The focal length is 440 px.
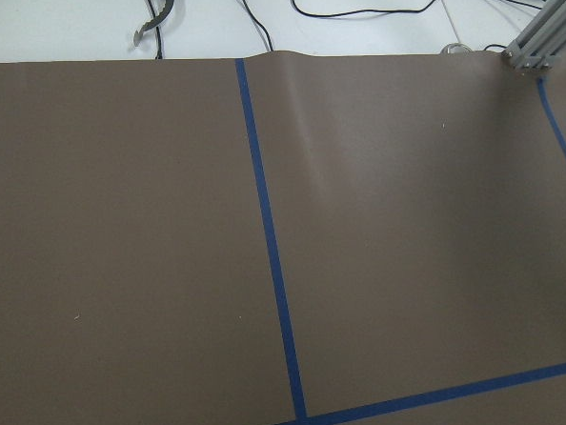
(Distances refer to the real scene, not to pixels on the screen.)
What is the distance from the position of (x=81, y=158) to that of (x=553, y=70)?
2.035 ft

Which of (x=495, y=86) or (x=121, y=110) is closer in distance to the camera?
(x=121, y=110)

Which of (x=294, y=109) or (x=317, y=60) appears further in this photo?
(x=317, y=60)

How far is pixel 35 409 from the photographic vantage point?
0.355 m

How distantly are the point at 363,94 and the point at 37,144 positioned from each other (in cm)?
36.7

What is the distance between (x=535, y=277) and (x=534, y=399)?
12.7 centimetres

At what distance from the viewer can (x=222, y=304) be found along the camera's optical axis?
414mm

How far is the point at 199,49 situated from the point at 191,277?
1.275ft

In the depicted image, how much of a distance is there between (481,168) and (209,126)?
32.4cm

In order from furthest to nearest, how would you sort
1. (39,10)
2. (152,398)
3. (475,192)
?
(39,10)
(475,192)
(152,398)

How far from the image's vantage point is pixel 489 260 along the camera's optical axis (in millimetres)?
482

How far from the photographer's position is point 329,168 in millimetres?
492

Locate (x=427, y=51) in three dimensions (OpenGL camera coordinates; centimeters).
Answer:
(24.1, 26.8, -73.8)

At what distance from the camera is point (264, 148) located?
0.488 m

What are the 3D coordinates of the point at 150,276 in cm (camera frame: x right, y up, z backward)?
(-12.4, -6.0, -41.2)

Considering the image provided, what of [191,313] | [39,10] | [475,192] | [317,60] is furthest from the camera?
[39,10]

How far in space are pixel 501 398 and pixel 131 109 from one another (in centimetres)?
47.7

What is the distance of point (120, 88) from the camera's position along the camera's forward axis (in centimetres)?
48.6

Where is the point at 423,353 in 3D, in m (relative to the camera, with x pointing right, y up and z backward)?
(0.136, -0.136, -0.430)

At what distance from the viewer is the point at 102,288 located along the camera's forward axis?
401mm

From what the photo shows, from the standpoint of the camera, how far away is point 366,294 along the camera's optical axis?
44.3 cm

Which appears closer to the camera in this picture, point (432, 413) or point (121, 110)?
point (432, 413)

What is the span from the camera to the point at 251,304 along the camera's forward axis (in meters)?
0.419
